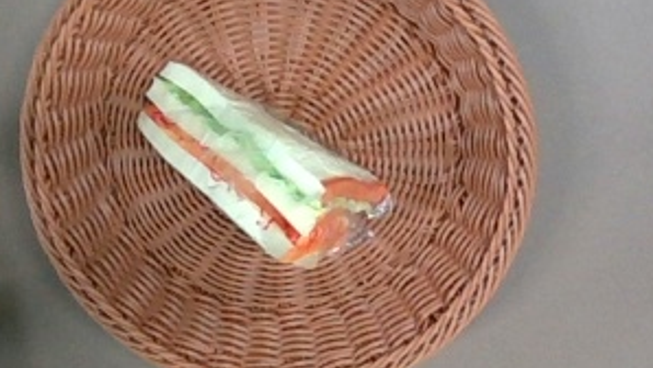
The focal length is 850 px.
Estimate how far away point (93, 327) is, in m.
0.568
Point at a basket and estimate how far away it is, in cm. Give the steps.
Location: (117, 259)
Edges: (20, 148), (535, 148)
Apparent span = 535 − 20 = 515 px
Actual span ≈ 28.9 cm
Depth = focal length × actual span ÷ apparent span = 850 × 28.9 ÷ 515 = 47.7 cm
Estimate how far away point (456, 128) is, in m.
0.509
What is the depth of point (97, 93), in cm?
51.0
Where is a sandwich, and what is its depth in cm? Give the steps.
Location: (261, 163)
Edges: (228, 215), (284, 123)
Apparent span = √((284 − 228)² + (215 − 123)²) = 108 px
Actual span ≈ 5.8 cm
Depth = focal length × actual span ÷ apparent span = 850 × 5.8 ÷ 108 = 45.6 cm
